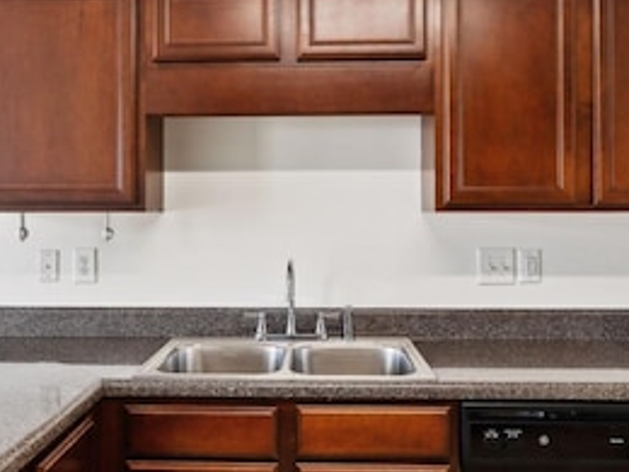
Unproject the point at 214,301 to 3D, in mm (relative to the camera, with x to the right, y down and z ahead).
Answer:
(-365, 235, 2870)

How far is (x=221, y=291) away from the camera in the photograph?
2870 mm

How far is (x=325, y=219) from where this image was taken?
286 centimetres

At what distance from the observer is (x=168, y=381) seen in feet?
7.24

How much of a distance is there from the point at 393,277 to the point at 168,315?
2.69 ft

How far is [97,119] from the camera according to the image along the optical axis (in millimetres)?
2516

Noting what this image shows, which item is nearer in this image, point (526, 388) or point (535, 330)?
point (526, 388)

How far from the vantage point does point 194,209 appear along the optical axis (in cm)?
287

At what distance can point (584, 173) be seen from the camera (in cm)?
249

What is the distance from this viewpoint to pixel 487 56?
2.48 m

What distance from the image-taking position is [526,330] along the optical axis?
9.27 feet

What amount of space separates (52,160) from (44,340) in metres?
0.68

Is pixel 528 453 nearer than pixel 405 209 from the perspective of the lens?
Yes

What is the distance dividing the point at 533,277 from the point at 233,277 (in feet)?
3.50

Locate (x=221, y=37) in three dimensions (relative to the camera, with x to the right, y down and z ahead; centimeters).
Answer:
(-30, -63, 251)

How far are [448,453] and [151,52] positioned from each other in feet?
4.95

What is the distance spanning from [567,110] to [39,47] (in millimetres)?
1675

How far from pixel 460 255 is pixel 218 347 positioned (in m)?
0.91

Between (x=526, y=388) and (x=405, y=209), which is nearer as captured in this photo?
(x=526, y=388)

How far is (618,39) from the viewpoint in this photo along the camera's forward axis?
2.46 meters

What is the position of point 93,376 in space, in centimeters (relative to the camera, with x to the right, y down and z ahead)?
(-62, 39, 222)
